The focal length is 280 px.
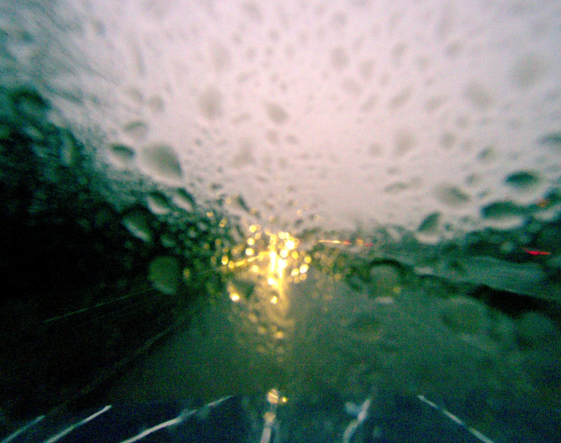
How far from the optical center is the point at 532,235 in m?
49.1

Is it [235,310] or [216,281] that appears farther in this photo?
[216,281]

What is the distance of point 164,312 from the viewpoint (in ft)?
23.4

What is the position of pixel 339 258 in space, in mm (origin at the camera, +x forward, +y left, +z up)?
(37374, -7727, -5025)

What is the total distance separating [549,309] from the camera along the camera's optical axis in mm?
7276

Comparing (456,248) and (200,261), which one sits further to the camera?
(456,248)

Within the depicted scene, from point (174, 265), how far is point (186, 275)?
466 centimetres

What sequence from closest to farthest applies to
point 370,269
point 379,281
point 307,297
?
point 307,297, point 379,281, point 370,269

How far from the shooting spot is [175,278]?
1760 cm

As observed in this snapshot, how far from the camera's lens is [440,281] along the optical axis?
1312 centimetres

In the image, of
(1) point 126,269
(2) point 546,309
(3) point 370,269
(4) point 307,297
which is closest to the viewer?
(2) point 546,309

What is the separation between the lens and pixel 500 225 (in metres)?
55.2

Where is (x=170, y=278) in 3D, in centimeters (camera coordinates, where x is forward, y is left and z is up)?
(1758, 707, -365)

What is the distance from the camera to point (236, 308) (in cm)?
796

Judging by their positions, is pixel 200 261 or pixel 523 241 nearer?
pixel 200 261

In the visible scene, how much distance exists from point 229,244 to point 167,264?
1826 inches

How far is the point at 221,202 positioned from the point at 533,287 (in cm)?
5643

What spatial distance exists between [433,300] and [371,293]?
2258mm

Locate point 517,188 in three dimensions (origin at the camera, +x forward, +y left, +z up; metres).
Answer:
(56.56, -45.90, 6.09)

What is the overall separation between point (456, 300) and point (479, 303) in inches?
32.6

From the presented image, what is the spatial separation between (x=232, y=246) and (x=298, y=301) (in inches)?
2510

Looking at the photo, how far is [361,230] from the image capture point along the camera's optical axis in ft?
252

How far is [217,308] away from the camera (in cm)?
803
